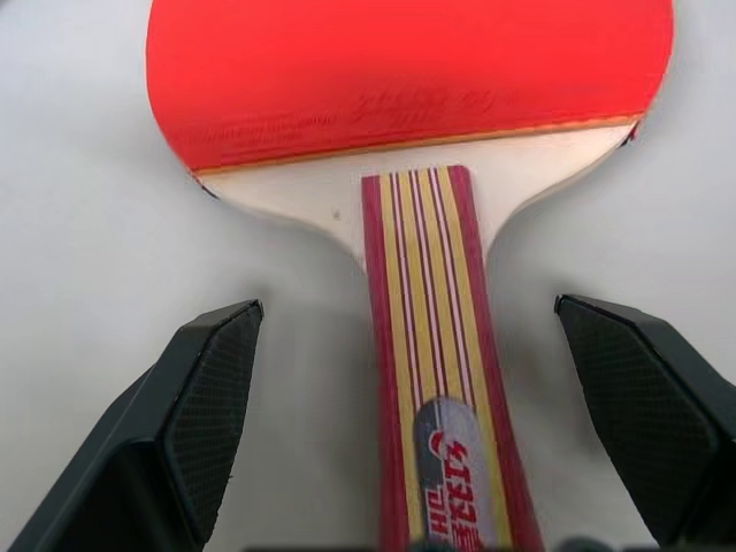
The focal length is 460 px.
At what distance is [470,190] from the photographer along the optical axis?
0.101 m

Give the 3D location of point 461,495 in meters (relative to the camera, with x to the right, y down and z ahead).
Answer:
(0.016, 0.034, 0.070)

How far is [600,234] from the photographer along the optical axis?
0.114 metres

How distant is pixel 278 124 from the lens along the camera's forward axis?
0.371 feet

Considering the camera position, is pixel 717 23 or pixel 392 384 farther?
pixel 717 23

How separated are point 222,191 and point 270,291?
27 mm

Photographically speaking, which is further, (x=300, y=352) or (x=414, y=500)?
(x=300, y=352)

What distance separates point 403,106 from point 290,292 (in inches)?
2.13

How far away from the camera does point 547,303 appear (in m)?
0.109

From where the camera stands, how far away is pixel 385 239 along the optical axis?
3.75 inches

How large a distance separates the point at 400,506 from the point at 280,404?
0.038 metres

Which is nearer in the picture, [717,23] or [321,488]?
[321,488]

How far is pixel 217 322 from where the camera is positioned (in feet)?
0.261

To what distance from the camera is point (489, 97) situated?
4.35 inches

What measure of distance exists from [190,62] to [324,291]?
2.76 inches

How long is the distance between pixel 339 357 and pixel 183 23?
0.099 metres

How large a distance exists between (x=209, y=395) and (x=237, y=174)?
0.060 m

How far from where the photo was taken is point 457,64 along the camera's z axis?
4.45 inches

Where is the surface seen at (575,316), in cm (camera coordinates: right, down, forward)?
(4.5, 0.9, 9.6)

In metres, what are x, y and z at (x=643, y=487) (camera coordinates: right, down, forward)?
(0.045, 0.034, 0.072)

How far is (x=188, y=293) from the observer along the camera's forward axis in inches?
4.55
